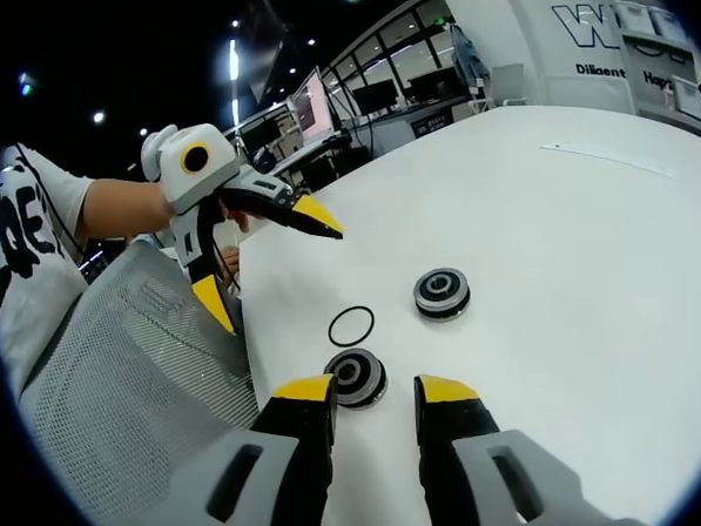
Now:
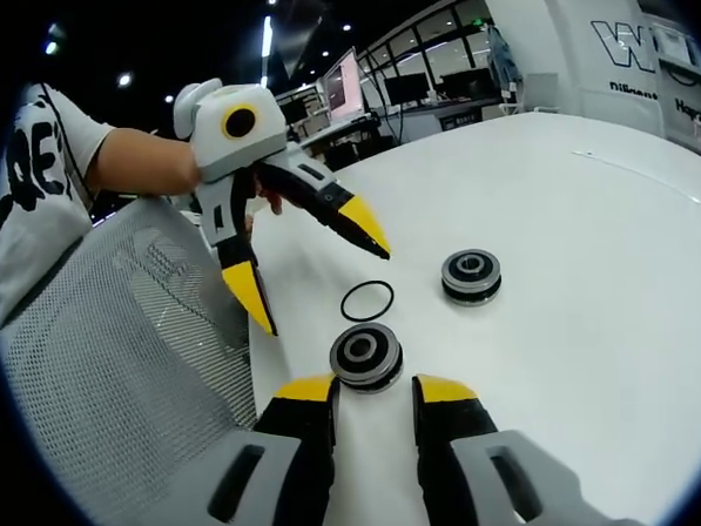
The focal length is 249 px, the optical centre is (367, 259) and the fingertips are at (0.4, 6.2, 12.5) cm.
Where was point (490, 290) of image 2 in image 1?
[460, 305]
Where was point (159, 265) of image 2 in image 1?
[156, 305]
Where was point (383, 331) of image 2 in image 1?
[365, 356]
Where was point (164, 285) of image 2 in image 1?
[161, 327]
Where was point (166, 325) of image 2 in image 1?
[166, 361]
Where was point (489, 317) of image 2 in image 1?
[461, 329]
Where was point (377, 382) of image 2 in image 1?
[364, 401]
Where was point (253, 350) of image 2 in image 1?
[253, 376]
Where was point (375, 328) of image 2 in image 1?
[358, 353]
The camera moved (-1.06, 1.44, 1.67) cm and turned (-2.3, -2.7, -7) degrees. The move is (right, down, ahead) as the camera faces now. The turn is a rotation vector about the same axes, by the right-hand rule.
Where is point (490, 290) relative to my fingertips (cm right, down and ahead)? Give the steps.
Same point in image 1: (460, 305)
Lens distortion: too large to triangulate
Depth by eye ≈ 14.6 cm
Right of the camera ≈ 7.9 cm
Down from the camera ≈ 2.0 cm
Offset = (right, down, depth) - fingertips = (7.9, 2.0, 14.6) - (0.4, 6.2, 12.5) = (7.5, -4.2, 2.1) cm
Would closing now pinch that exact spot? no
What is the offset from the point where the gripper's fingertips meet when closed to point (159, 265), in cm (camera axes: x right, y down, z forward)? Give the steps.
Same point in image 1: (156, 305)
Lens distortion: too large to triangulate
Depth by eye ≈ 19.1 cm
Right of the camera ≈ -21.6 cm
Down from the camera ≈ 0.6 cm
Offset = (right, down, depth) - fingertips = (-21.6, 0.6, 19.1) - (0.4, 6.2, 12.5) = (-22.0, -5.6, 6.6) cm
Would closing now pinch that exact spot? no
